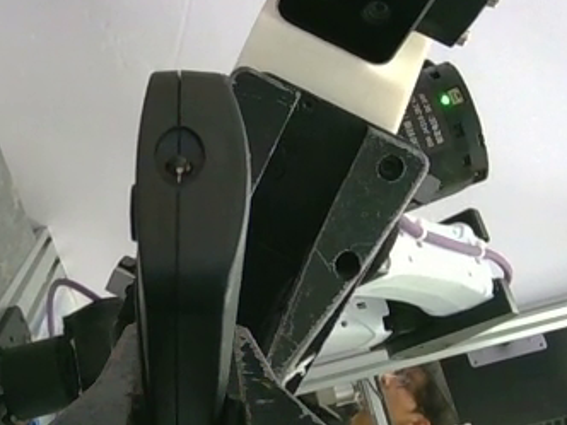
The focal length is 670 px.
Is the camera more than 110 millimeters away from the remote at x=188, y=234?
no
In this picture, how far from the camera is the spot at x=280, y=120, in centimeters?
21.5 centimeters
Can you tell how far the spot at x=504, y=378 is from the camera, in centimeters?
104.8 centimeters
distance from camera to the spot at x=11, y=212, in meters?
0.703 meters
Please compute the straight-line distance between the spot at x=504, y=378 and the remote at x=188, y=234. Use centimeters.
105.7 centimeters
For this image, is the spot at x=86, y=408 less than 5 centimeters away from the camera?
no
